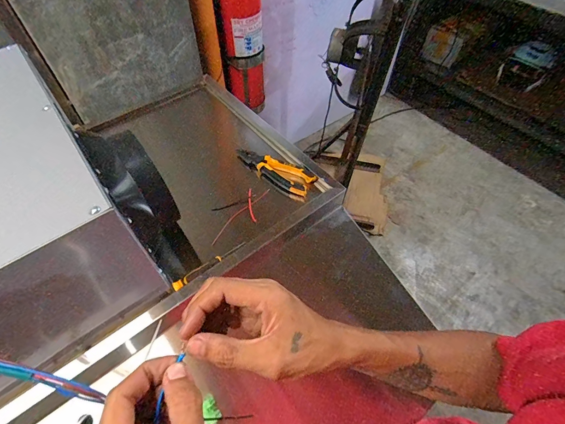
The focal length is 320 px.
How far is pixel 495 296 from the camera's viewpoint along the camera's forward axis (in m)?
1.64

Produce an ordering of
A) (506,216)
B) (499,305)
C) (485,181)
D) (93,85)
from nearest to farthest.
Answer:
(93,85) → (499,305) → (506,216) → (485,181)

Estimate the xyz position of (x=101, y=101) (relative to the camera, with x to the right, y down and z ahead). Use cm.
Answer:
(-58.5, -35.8, 97.4)

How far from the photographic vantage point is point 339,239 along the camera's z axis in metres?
0.60

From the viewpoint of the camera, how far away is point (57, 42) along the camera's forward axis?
82.0 centimetres

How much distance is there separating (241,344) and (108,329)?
289 mm

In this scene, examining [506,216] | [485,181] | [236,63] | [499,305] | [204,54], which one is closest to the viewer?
[204,54]

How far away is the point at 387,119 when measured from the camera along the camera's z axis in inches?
92.93

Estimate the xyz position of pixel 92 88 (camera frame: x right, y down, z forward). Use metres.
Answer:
(-0.593, -0.387, 0.941)

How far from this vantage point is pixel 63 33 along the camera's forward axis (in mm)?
819

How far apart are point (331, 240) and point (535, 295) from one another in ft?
5.17

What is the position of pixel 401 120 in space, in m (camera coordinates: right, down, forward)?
(0.881, -0.691, 2.389)

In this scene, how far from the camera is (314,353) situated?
27.6 centimetres

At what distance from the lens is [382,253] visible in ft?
5.55

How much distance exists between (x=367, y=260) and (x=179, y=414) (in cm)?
43.9

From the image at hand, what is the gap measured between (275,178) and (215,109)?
0.27 meters

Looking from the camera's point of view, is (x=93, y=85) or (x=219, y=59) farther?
(x=219, y=59)

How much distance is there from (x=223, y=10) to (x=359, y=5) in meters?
0.56

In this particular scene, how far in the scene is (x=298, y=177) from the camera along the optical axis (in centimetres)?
60.7

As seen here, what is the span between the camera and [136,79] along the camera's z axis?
1.02 metres

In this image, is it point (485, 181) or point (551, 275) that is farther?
point (485, 181)

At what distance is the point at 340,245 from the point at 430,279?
125.6 centimetres

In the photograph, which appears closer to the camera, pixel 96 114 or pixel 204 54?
pixel 96 114
